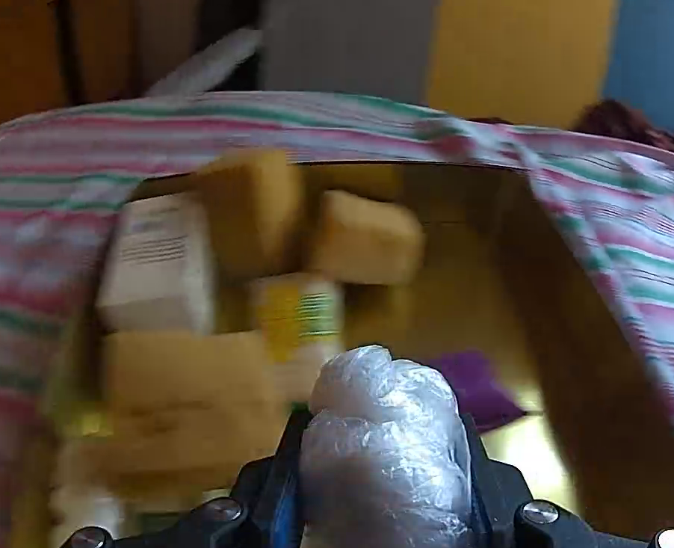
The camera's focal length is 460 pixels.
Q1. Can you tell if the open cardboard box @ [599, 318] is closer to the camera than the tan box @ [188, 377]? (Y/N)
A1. N

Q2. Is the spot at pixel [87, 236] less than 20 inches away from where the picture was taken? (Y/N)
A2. Y

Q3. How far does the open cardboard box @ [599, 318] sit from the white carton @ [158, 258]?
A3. roughly 9.3 inches

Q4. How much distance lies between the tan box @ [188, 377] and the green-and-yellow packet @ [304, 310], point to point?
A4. roughly 3.6 inches

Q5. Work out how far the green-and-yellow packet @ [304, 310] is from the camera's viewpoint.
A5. roughly 9.4 inches

